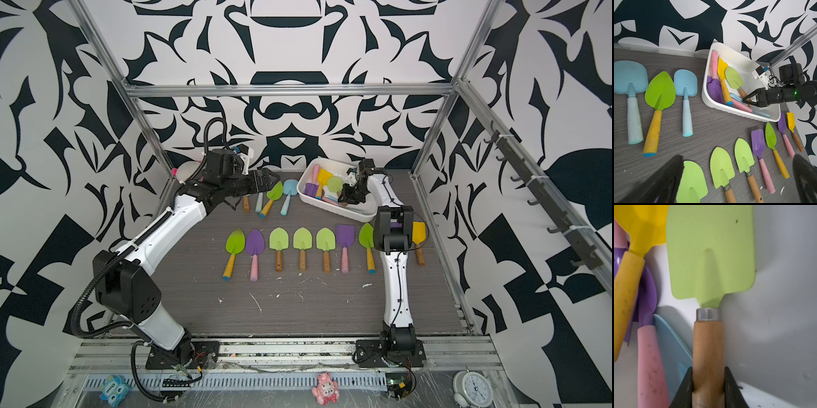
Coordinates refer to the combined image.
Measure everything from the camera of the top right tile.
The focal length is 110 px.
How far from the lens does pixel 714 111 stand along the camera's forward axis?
41.2 cm

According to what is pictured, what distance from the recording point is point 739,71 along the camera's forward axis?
533mm

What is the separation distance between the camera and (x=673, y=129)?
0.34m

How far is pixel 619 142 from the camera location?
11.44 inches

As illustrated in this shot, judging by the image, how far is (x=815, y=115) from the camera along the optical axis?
0.55 m

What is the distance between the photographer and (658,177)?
0.08 metres

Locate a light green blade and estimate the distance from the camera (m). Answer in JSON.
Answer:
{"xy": [733, 78], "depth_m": 0.482}

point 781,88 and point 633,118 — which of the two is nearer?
point 633,118

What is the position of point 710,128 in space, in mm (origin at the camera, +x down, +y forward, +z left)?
(82, 385, 12)

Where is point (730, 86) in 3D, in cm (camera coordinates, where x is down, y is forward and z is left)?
(-5.9, 47.4, -6.7)

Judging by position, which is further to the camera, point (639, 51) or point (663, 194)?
point (639, 51)

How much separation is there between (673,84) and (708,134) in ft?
0.59

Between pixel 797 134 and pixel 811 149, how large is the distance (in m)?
0.14

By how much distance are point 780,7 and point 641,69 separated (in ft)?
1.66

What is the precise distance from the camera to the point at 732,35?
0.45 meters

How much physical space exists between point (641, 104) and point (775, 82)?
17.63 inches

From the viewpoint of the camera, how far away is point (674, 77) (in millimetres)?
376
